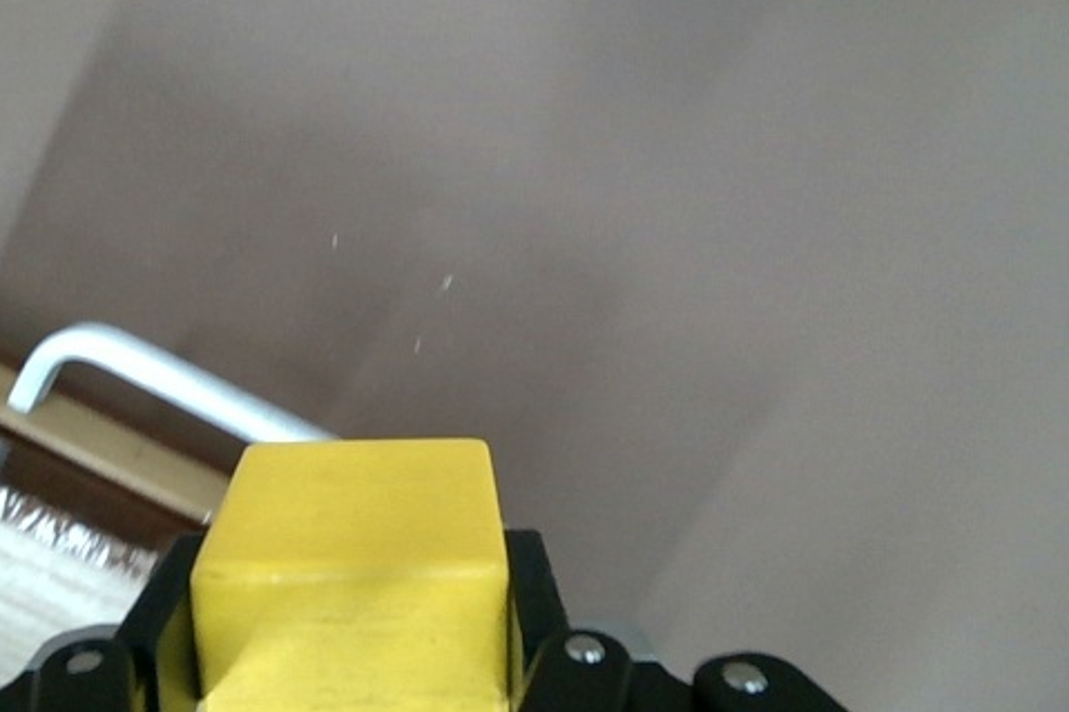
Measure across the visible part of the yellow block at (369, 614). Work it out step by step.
Physical size ≈ 4.8 cm
Endpoints: (193, 614), (505, 614)
Apparent size = 505 - 193 = 312 px
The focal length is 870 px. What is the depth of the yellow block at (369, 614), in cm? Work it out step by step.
Distance from the camera = focal length * physical size / apparent size = 870 * 4.8 / 312 = 13.4 cm
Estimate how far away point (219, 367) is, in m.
0.408
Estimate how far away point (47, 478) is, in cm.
23.6
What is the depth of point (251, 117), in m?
0.383
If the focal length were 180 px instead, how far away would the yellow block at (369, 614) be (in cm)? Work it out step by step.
Distance from the camera = focal length * physical size / apparent size = 180 * 4.8 / 312 = 2.8 cm
